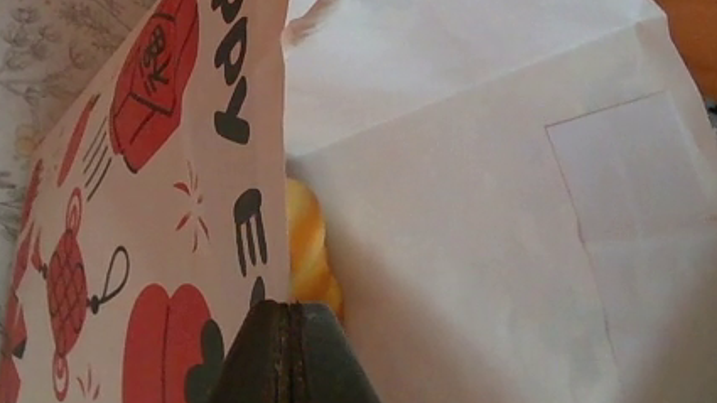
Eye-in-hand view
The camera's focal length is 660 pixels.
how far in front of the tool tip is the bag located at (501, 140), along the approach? Approximately 13 centimetres.
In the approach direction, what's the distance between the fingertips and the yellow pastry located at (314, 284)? Approximately 15 centimetres.
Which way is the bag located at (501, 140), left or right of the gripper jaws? Right.
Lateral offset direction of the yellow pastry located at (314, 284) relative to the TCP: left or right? Right.
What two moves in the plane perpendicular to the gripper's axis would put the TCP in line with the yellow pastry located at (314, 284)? Right 1 centimetre, then down 12 centimetres.
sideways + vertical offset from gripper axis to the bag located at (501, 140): You'd move 8 centimetres to the right and 4 centimetres down.
